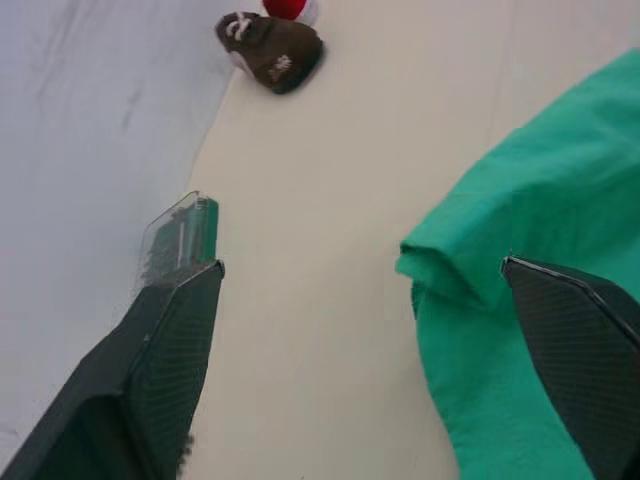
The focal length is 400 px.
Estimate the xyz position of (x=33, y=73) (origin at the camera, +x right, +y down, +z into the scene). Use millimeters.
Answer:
(-312, -181, 426)

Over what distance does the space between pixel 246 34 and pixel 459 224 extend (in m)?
0.449

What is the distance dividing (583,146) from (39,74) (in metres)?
0.516

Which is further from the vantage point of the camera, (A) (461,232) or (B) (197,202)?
(B) (197,202)

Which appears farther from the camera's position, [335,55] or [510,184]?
[335,55]

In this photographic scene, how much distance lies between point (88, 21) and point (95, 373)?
0.545 meters

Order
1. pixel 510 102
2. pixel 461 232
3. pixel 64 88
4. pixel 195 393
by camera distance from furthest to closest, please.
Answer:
1. pixel 64 88
2. pixel 510 102
3. pixel 461 232
4. pixel 195 393

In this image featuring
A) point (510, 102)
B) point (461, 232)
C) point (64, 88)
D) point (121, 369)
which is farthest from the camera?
point (64, 88)

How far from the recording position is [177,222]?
52.2 centimetres

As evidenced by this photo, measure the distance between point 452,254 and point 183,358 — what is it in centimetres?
12.6

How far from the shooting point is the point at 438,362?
0.652 ft

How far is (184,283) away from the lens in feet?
0.252

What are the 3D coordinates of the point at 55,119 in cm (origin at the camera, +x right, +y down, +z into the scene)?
(-29.6, -13.4, 43.8)

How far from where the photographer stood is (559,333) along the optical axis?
79mm

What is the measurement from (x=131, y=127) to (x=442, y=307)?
0.449m

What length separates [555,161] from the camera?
0.177 meters

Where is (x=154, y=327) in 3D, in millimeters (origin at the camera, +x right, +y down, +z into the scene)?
(-27, 15, 64)

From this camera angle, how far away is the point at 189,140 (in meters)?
0.535

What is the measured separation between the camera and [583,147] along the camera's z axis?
17.7 cm

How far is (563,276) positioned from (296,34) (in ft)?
1.489

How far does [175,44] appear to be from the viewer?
0.516 meters

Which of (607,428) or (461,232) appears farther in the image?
(461,232)

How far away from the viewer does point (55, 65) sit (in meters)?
0.440
